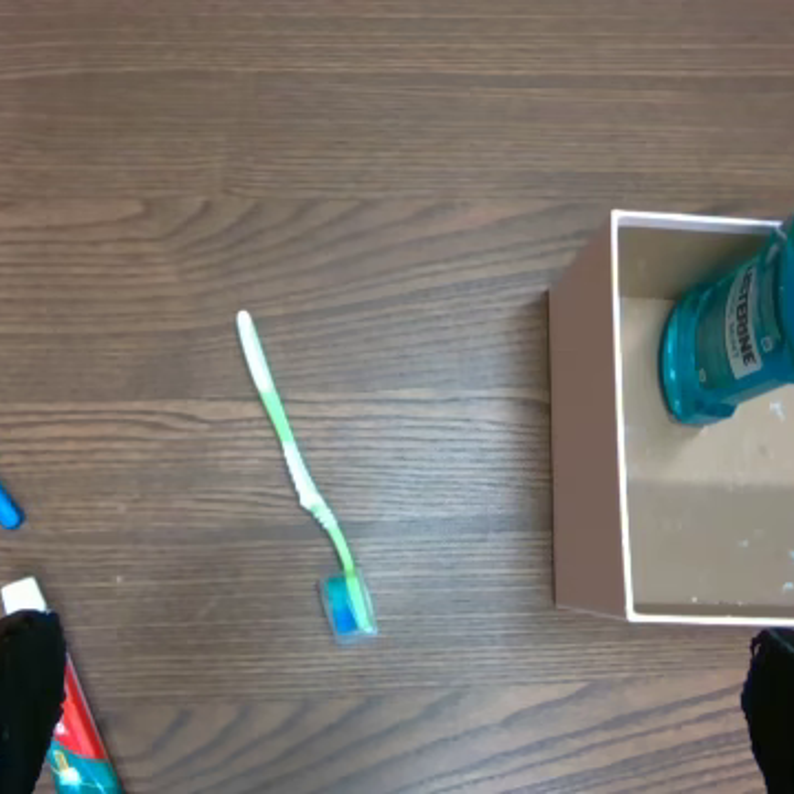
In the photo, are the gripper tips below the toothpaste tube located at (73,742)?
No.
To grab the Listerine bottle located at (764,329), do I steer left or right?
I'm going with right.
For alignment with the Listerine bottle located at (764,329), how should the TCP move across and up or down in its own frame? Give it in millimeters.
The gripper should go 160 millimeters right and 38 millimeters down.
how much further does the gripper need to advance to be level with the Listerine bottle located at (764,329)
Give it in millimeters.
Roughly 225 millimeters.
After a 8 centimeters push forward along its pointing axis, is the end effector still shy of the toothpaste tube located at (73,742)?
yes
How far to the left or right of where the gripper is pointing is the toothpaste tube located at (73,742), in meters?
Close to 0.156 meters left.
